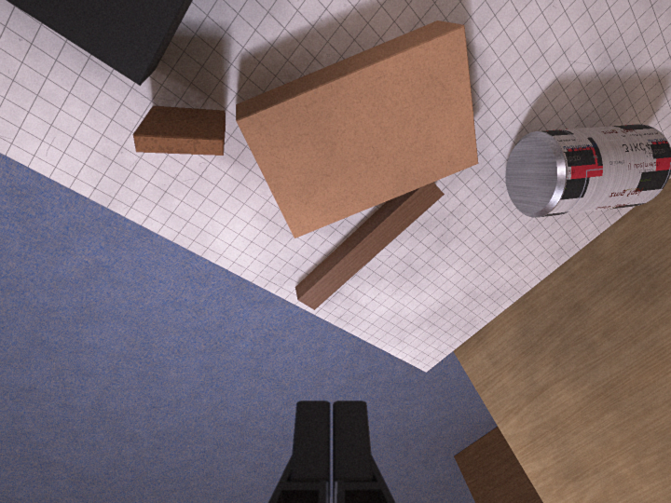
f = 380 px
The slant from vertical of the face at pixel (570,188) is 84°.
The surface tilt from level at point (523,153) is 90°.
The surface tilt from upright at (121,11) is 90°.
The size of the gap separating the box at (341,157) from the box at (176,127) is 9 millimetres.
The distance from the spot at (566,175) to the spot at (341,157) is 177 millimetres.
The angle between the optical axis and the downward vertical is 37°.
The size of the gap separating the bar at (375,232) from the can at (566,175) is 68 millimetres.
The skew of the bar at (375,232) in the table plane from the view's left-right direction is 44°.
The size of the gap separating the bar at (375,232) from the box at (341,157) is 9 millimetres.
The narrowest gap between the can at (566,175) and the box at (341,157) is 56 millimetres.
